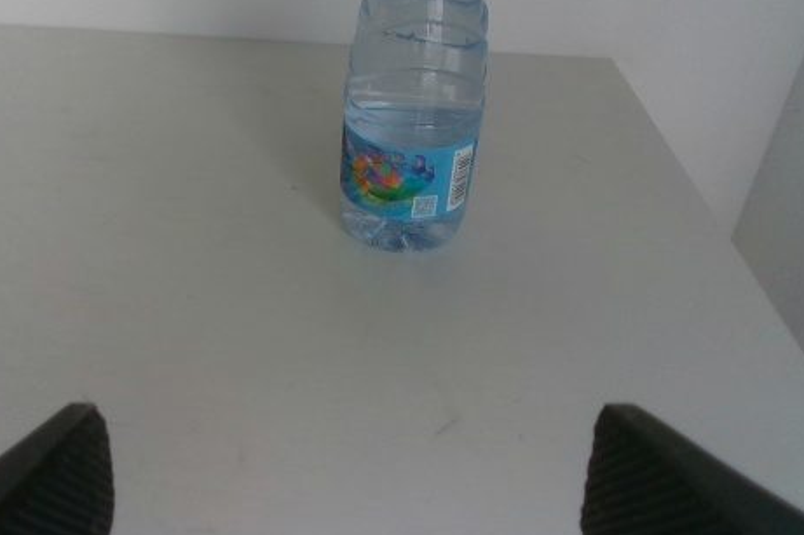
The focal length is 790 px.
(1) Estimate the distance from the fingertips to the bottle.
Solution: 24.9 cm
